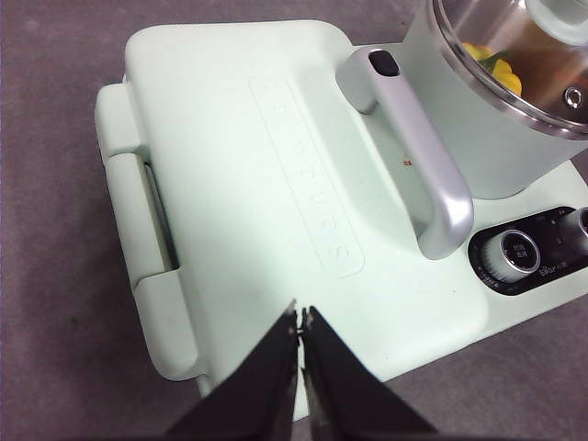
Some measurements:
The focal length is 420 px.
| the knob @ (511, 256) width (real) | 0.038m. |
| the lid @ (521, 62) distance from the knob @ (511, 256) | 0.160m. |
| more distant of the lid @ (521, 62) / the knob @ (511, 256) | The lid. |
